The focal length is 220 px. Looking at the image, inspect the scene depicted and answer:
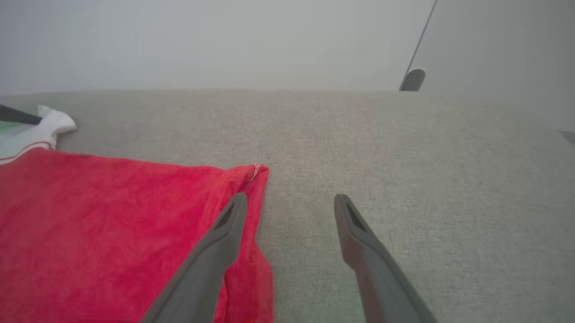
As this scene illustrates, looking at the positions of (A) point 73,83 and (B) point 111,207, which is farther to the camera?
(A) point 73,83

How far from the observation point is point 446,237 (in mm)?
181

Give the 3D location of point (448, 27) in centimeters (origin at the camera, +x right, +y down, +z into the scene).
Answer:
(34.1, -28.3, 44.8)

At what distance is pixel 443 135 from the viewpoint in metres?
0.258

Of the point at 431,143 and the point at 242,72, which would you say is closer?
the point at 431,143

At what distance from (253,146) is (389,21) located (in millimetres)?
376

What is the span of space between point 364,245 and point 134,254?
0.183m

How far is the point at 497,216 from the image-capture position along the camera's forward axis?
0.632 ft

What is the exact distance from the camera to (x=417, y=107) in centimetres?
29.3

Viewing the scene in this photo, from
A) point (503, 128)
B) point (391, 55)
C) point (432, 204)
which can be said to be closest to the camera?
point (432, 204)

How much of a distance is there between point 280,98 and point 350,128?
108mm

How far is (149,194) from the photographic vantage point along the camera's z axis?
205 millimetres

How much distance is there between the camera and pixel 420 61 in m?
0.503

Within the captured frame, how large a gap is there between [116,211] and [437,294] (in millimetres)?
271

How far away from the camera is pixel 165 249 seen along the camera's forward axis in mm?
175

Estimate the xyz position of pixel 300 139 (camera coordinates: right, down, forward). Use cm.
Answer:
(1.6, -2.5, 25.3)

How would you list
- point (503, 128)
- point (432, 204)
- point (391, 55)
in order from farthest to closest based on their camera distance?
1. point (391, 55)
2. point (503, 128)
3. point (432, 204)

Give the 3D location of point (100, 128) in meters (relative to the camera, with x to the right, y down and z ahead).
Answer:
(-0.238, -0.043, 0.279)

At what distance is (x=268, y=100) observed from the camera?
1.002 feet

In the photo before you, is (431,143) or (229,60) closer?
(431,143)

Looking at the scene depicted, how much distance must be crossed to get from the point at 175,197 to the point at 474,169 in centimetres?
29.8

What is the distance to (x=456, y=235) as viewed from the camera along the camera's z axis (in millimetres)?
183

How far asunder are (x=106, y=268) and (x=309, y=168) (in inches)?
7.44
